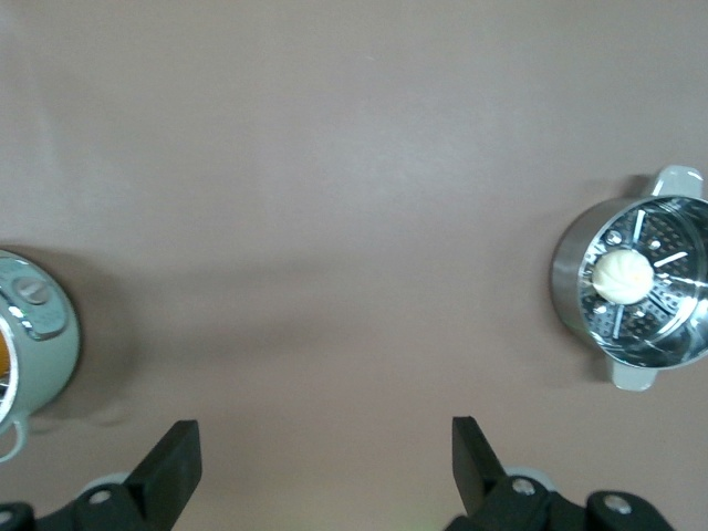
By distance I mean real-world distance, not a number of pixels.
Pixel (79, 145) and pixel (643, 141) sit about eighty centimetres from each other.
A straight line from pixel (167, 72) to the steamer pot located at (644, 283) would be seventy-two centimetres long.
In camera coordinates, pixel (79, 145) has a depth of fifty-nine centimetres.
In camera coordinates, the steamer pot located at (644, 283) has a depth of sixty centimetres.
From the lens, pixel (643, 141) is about sixty-one centimetres away.
